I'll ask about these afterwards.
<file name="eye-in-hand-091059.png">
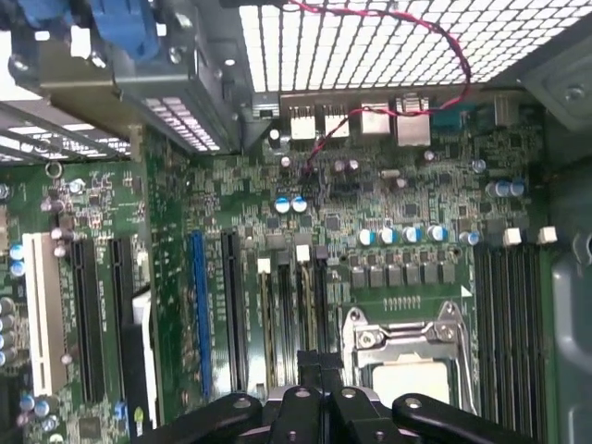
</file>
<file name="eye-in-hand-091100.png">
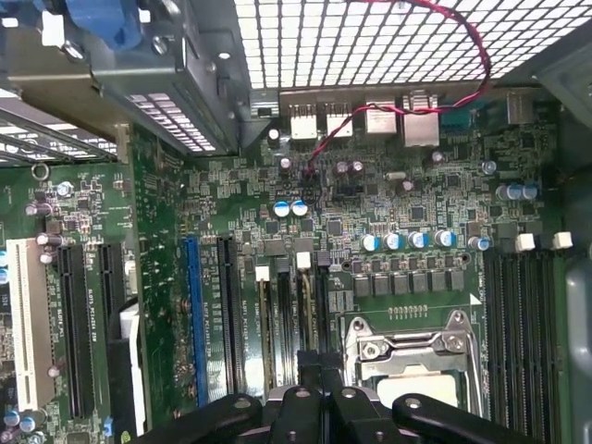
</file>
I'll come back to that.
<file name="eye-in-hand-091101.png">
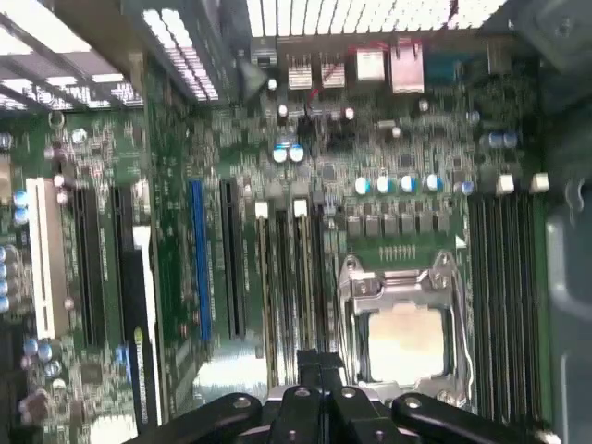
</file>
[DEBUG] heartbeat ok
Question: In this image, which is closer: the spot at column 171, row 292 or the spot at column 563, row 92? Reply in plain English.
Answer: For the spot at column 171, row 292 versus the spot at column 563, row 92, closer to the camera is the spot at column 171, row 292.

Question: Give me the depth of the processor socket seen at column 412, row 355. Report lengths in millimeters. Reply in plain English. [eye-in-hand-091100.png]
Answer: The z-distance from the camera to the processor socket seen at column 412, row 355 is 196 millimetres.

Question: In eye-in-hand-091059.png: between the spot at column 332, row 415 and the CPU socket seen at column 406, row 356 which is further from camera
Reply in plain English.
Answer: Between the spot at column 332, row 415 and the CPU socket seen at column 406, row 356, the greater distance from the camera belongs to the CPU socket seen at column 406, row 356.

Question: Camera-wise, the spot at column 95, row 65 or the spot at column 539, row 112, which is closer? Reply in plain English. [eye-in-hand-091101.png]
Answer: Comparing the spot at column 95, row 65 with the spot at column 539, row 112, the nearer to the camera is the spot at column 95, row 65.

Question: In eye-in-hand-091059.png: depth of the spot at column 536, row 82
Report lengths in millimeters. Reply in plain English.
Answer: The camera's distance to the spot at column 536, row 82 comes out to 160 millimetres.

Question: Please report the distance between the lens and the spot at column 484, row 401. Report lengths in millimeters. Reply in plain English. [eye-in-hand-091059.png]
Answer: Relative to the camera, the spot at column 484, row 401 sits at a depth of 213 millimetres.

